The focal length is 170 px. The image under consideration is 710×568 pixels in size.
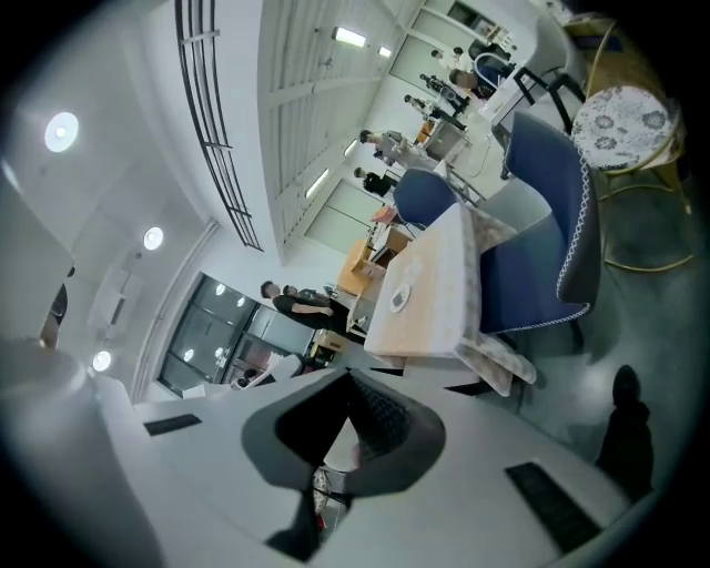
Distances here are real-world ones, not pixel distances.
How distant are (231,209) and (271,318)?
2908mm

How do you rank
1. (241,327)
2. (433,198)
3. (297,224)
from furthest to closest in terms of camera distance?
(297,224) → (241,327) → (433,198)

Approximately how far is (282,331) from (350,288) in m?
2.21

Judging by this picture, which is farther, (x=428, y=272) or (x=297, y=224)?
(x=297, y=224)

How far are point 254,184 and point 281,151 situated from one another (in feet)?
2.56

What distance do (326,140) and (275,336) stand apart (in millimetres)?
5297

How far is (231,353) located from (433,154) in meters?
6.83

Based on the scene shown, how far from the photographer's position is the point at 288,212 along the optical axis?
12.586 ft

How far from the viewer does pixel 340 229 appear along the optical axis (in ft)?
17.92

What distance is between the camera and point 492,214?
44.67 inches

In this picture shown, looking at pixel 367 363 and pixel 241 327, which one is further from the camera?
pixel 241 327

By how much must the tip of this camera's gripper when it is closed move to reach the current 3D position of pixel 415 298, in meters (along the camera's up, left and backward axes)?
(0.005, -0.264, -0.538)

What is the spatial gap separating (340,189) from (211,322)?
19.757 feet

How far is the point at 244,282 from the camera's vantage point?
411.5 cm

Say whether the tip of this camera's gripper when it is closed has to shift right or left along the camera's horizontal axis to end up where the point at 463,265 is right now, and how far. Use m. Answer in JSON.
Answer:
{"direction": "right", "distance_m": 0.351}

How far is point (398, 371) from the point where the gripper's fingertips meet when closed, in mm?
850

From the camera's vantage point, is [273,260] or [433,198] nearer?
[433,198]

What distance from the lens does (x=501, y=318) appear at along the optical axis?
456 millimetres

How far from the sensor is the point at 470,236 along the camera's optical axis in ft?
1.71

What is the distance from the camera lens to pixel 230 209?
114.45 inches

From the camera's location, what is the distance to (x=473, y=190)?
4.820 feet

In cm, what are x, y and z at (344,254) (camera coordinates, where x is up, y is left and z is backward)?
(101.9, 21.2, -521.5)

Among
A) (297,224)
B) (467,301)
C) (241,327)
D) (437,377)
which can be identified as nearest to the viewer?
(467,301)

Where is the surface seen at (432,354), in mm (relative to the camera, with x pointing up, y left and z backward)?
(-196, -234, -439)

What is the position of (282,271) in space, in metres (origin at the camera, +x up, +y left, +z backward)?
(0.439, 1.926, -4.489)

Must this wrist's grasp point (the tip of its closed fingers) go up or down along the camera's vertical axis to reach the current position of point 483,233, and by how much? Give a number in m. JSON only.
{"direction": "up", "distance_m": 0.284}

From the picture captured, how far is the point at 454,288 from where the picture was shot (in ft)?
1.49
